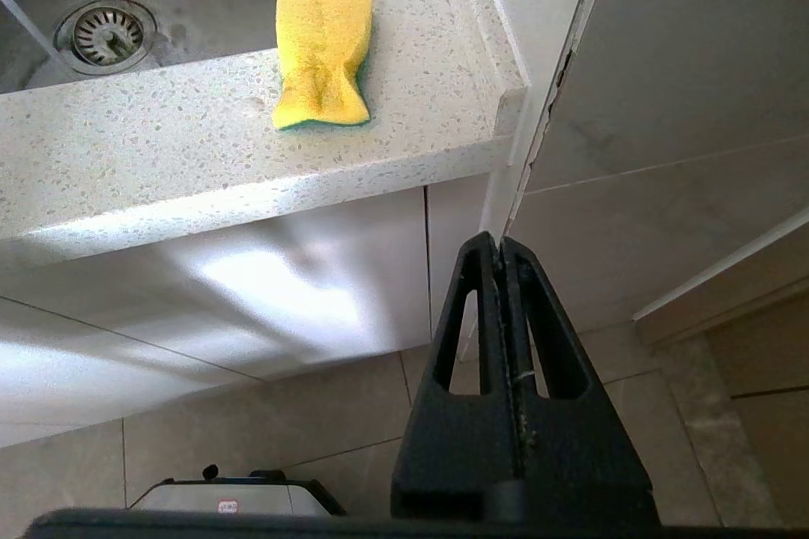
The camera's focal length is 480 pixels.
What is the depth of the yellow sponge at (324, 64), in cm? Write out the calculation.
Actual size ~ 5.0 cm
Opposite edges: (280, 63), (358, 65)
Size in the image = sqrt((358 - 280)**2 + (65 - 63)**2) = 78 px
Distance = focal length * actual size / size in the image = 480 * 5.0 / 78 = 30.8 cm
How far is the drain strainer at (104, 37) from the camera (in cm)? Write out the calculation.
Actual size ~ 12.4 cm
Opposite edges: (55, 37), (152, 37)
Size in the image = 152 - 55 = 97 px
Distance = focal length * actual size / size in the image = 480 * 12.4 / 97 = 61.4 cm
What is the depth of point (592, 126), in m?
0.291
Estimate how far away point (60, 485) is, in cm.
107.5
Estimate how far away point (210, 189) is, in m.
0.294
